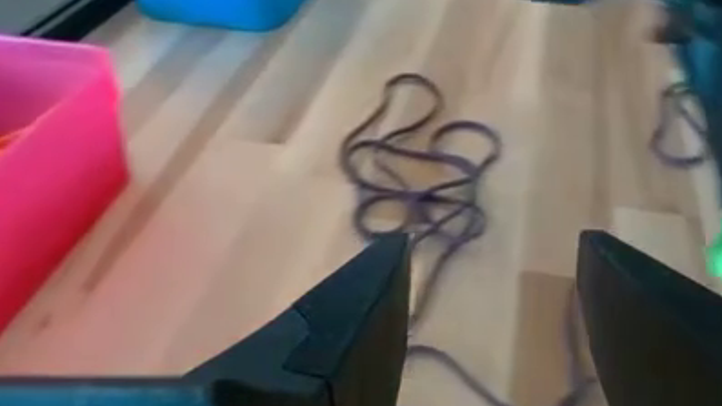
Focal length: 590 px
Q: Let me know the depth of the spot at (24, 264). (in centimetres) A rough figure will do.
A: Roughly 26 cm.
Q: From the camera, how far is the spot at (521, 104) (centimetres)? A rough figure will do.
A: Roughly 35 cm.
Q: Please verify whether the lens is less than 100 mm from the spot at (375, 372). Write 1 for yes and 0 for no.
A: 1
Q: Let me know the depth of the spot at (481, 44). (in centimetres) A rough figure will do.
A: Roughly 40 cm.
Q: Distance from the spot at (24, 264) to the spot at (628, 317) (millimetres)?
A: Roughly 251 mm.
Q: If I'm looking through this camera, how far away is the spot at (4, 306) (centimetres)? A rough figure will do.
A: Roughly 26 cm.
